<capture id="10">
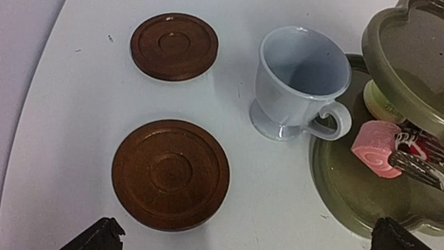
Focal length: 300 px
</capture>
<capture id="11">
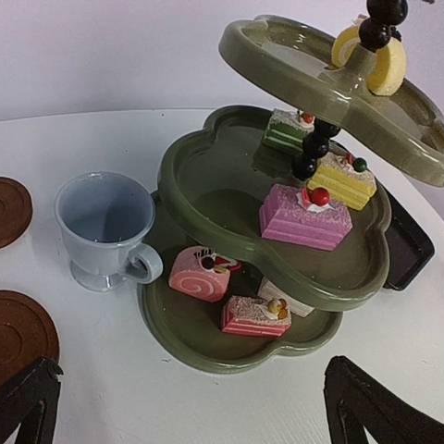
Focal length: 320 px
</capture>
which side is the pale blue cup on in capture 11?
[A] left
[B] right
[A]
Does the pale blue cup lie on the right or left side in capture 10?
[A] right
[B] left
[A]
